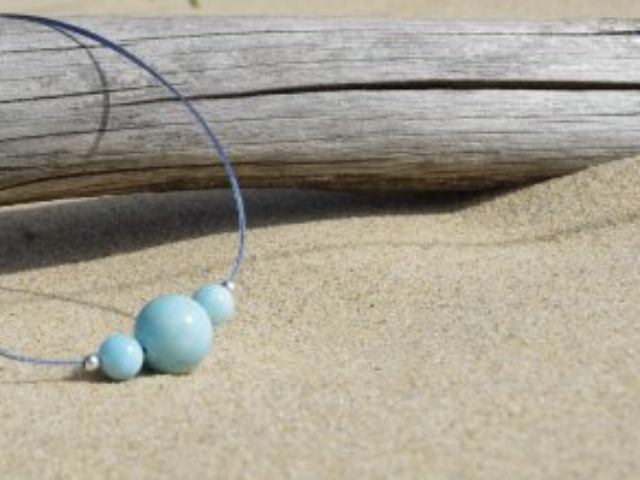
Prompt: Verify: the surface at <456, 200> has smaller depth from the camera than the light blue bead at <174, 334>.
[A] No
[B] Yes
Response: [A]

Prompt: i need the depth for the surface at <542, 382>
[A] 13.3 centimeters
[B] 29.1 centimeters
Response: [B]

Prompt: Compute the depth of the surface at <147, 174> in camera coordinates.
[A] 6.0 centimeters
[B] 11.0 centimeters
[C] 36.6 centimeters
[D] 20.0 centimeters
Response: [C]

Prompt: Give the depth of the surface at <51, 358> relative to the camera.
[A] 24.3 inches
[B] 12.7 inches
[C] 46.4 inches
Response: [B]

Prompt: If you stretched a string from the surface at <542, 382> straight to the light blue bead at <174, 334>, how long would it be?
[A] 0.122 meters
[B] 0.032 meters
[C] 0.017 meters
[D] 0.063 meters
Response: [D]

